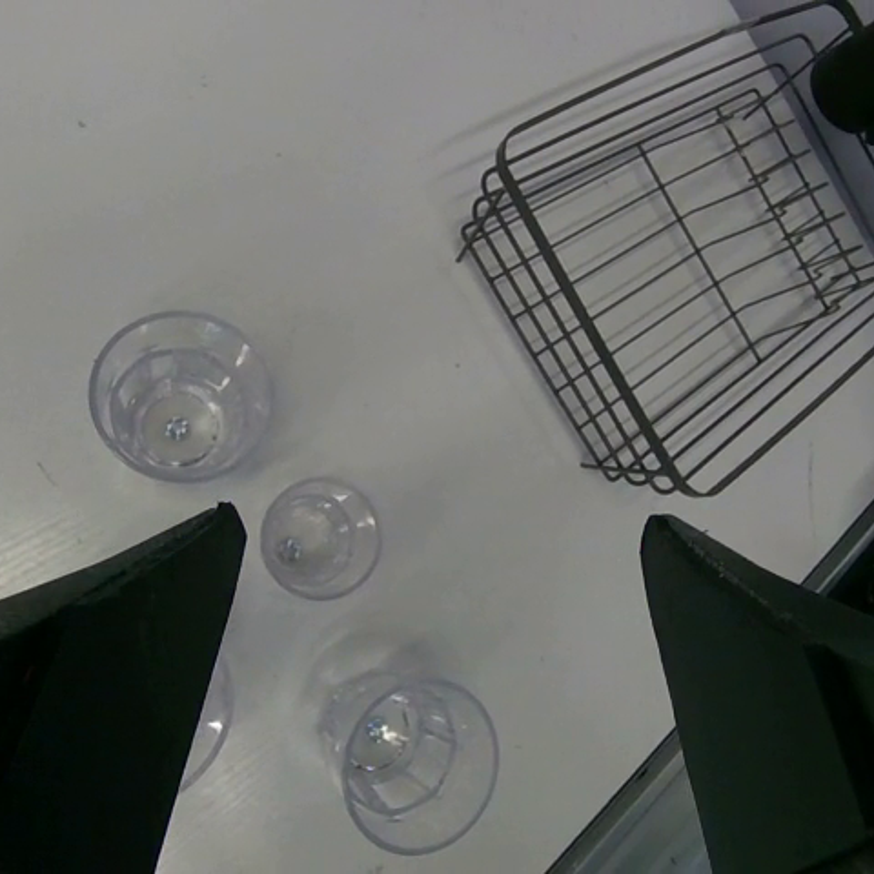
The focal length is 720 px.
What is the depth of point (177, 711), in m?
0.12
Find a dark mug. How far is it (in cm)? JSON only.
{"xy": [873, 71], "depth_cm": 51.1}
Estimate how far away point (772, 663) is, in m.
0.09
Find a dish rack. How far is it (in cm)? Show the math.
Location: (674, 241)
Edges: (626, 75), (810, 412)
Span in pixels = sqrt((810 - 626)**2 + (412 - 75)**2) = 384 px
Real span ~ 33.9 cm
Depth = focal length * real span / span in pixels = 720 * 33.9 / 384 = 63.6 cm
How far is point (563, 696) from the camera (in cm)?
49.2
